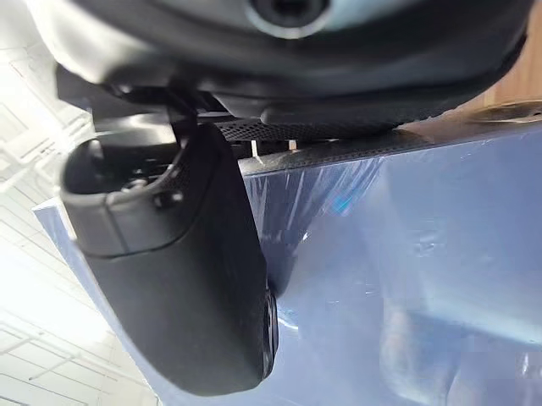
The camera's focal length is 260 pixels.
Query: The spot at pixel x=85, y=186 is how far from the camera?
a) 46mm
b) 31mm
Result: a
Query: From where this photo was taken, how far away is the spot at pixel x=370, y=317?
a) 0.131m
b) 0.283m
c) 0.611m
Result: a
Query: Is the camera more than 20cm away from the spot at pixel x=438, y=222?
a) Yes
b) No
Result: b
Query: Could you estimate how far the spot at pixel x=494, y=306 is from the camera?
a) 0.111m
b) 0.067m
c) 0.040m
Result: a
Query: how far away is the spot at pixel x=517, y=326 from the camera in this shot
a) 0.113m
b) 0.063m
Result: a
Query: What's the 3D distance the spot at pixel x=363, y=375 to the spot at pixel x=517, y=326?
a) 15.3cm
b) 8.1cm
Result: b
